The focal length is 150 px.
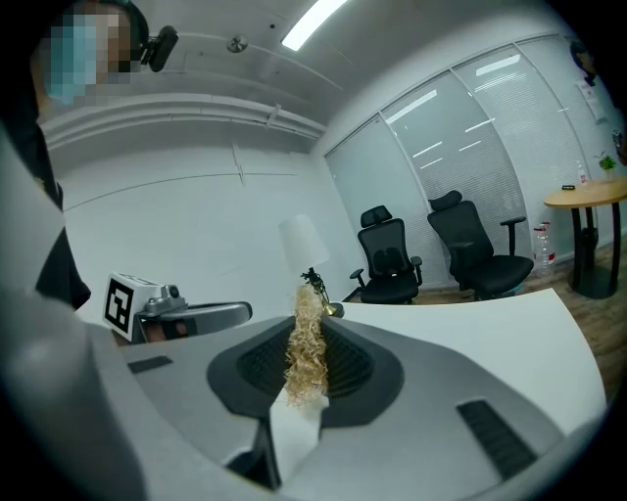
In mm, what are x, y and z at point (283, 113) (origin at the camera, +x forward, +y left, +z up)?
(1508, 362, 1711)

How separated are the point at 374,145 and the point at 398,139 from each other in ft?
1.070

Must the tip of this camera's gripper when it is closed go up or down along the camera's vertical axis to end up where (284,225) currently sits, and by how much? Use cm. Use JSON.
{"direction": "up", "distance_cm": 12.1}

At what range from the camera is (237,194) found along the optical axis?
156.5cm

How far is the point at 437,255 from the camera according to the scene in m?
1.458

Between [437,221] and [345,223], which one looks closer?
[437,221]

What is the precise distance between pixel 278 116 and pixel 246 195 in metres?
1.198

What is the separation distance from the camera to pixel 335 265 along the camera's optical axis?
2.132m

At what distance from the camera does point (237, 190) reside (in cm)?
157.2

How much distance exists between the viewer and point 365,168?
185.1cm

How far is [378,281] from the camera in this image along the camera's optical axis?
1.445 metres

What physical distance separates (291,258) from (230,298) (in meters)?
1.198

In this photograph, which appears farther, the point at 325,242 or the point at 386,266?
the point at 325,242

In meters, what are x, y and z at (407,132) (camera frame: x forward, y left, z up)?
(1.311, -1.132, 1.356)

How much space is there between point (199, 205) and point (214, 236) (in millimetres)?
374

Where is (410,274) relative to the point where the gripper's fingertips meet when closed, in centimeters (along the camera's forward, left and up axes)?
(118.7, -99.3, -22.7)

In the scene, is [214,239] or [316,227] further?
[316,227]

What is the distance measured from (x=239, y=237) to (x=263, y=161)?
1157mm

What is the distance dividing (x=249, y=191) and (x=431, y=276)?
2.509m

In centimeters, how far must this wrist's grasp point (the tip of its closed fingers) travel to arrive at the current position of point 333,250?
210.3

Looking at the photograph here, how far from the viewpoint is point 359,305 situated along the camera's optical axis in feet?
1.698

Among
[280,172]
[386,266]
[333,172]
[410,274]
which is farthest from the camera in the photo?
[333,172]

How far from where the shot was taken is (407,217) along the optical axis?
1.642m

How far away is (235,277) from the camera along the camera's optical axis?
1369mm

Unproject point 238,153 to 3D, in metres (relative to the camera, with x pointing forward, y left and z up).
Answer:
(1.658, 0.974, 1.245)

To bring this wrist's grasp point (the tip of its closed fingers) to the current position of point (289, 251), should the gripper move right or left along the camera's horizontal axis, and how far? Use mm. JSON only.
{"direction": "left", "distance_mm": 64}

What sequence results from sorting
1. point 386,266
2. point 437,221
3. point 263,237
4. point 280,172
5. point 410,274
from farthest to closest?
point 280,172 → point 263,237 → point 386,266 → point 410,274 → point 437,221
